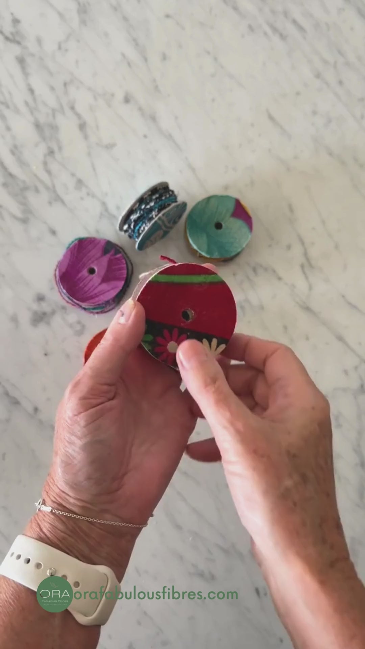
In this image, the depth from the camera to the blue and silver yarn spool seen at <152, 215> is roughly 0.438 metres.
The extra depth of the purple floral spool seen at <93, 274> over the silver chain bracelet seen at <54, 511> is 0.097 metres.
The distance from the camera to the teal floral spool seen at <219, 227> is 0.470 metres.
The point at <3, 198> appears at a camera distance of 0.476 metres.
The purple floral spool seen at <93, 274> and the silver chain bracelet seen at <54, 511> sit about 0.164 metres from each other.
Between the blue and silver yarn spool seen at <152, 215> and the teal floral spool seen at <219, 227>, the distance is 0.055 metres.
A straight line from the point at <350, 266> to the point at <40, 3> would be 0.298 metres long.
